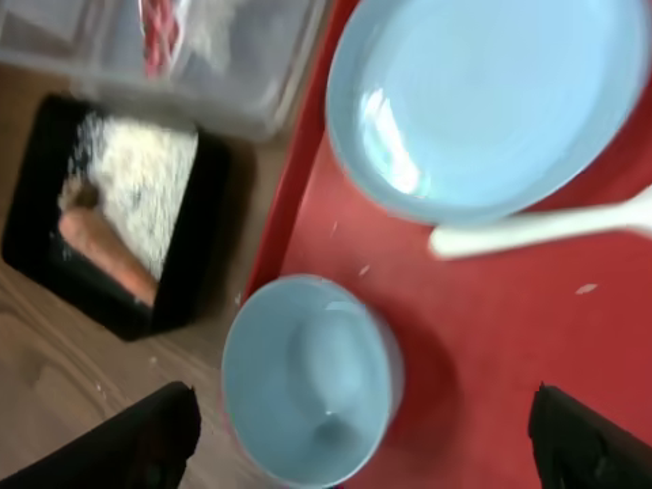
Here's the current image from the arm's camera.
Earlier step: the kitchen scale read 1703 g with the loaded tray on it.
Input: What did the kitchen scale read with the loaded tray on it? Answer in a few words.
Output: 1703 g
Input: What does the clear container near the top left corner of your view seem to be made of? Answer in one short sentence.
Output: It seems to be made of clear plastic.
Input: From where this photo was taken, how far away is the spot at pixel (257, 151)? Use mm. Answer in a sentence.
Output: The image puts the spot at pixel (257, 151) at a depth of 361 mm.
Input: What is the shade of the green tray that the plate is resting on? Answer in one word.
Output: Red
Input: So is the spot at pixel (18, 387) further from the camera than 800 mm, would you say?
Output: No
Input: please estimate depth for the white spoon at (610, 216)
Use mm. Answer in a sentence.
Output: Seen from the camera, the white spoon at (610, 216) lies at a depth of 210 mm.
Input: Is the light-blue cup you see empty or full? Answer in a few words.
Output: It looks empty.
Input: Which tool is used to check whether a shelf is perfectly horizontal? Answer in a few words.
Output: A spirit level
